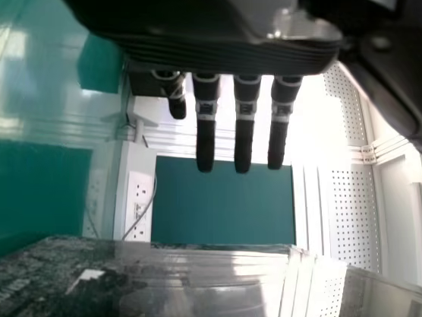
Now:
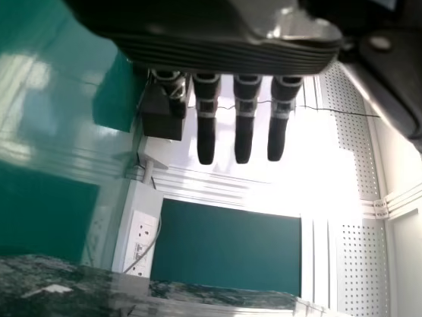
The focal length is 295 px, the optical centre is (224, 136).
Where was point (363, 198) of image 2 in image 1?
[351, 144]
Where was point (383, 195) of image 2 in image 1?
[370, 141]
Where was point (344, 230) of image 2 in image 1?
[334, 176]
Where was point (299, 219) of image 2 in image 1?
[290, 167]
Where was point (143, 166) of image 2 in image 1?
[133, 125]
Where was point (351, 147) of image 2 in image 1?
[338, 94]
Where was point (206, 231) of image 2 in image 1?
[200, 184]
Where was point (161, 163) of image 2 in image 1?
[151, 121]
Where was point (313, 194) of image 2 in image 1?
[303, 141]
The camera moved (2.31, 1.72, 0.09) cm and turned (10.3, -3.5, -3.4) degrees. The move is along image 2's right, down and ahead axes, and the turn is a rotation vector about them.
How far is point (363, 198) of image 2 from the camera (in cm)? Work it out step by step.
In image 1: (351, 144)
Lens distortion: too large to triangulate
Depth by eye ≈ 101.3 cm
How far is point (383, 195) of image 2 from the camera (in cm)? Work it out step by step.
In image 1: (370, 141)
Lens distortion: too large to triangulate
Depth by eye ≈ 102.3 cm
